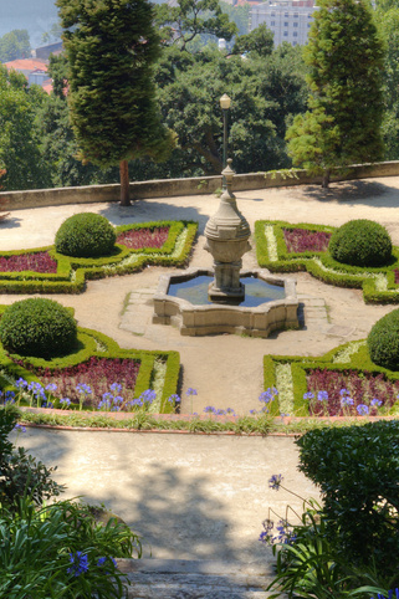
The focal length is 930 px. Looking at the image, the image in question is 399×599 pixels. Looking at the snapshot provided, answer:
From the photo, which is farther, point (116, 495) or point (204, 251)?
point (204, 251)

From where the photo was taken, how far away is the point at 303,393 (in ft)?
41.6

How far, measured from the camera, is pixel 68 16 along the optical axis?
21210mm

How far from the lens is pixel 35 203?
74.7 feet

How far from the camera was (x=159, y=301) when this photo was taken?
631 inches

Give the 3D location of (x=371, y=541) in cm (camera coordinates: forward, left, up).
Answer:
(547, -98, -138)

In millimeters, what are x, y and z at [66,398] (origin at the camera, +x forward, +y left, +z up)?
(12727, 1829, -1353)

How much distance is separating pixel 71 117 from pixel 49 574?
59.8 ft

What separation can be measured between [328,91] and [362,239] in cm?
676

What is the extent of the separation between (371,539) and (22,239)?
1542 cm

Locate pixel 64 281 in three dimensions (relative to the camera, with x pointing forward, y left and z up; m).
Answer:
(16.82, 2.47, 0.33)

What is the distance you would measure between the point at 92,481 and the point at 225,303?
7.46 metres

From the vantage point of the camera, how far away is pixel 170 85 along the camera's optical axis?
31.9 metres

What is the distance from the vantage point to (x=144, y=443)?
1031 cm

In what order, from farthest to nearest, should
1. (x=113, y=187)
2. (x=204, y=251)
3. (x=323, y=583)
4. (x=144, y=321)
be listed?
(x=113, y=187) > (x=204, y=251) > (x=144, y=321) > (x=323, y=583)

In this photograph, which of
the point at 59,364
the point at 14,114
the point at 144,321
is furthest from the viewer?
the point at 14,114

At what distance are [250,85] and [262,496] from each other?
25.6 m

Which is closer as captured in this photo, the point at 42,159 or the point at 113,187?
the point at 113,187

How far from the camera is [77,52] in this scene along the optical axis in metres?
21.3

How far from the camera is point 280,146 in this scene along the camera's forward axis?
36.9 m

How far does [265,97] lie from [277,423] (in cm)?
2379

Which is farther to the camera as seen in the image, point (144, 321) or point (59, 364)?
point (144, 321)

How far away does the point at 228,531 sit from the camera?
826cm
